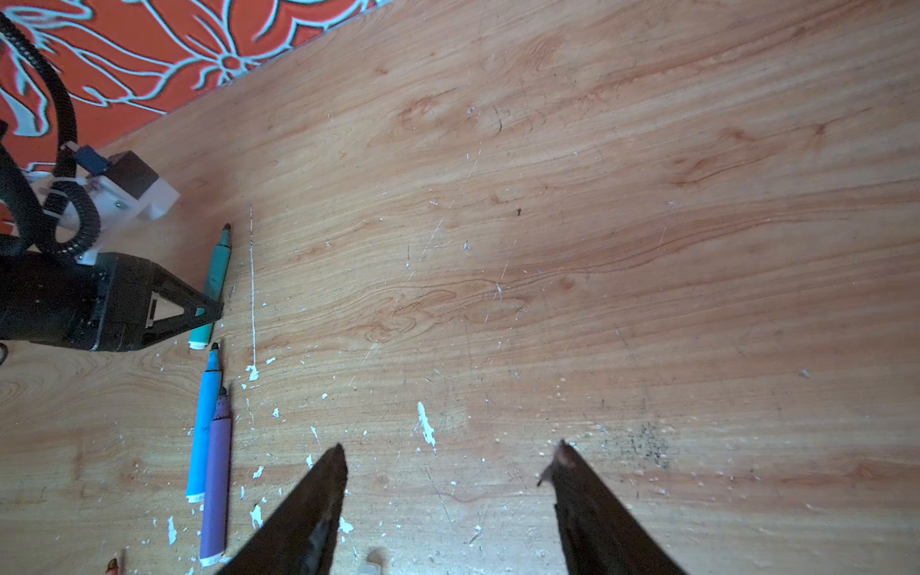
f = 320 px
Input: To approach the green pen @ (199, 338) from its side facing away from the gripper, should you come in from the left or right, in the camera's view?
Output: Left.
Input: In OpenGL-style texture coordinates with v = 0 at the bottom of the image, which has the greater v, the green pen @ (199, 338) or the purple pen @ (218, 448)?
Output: The green pen.
